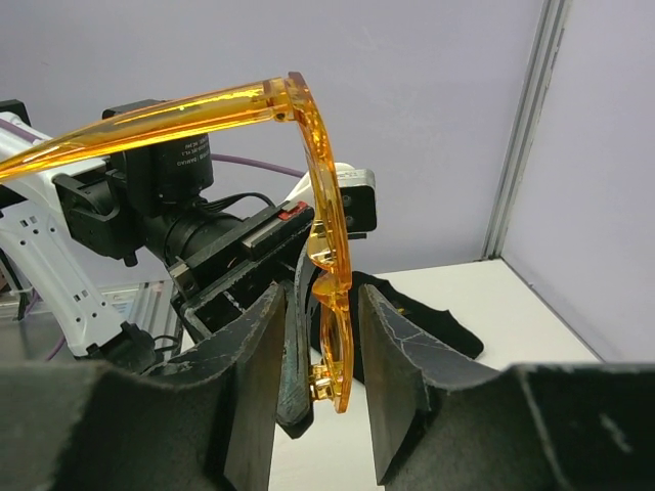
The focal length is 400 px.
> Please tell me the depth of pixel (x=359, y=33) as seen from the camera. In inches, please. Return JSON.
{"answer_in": 26.5}
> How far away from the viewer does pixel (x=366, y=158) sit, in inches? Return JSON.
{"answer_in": 31.4}
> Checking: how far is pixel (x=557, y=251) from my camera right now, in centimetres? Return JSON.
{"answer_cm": 77.5}
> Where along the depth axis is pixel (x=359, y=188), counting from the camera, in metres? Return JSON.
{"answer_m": 0.276}
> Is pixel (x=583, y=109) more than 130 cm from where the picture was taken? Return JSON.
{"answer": false}
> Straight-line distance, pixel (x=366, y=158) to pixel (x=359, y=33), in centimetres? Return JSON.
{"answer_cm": 22.4}
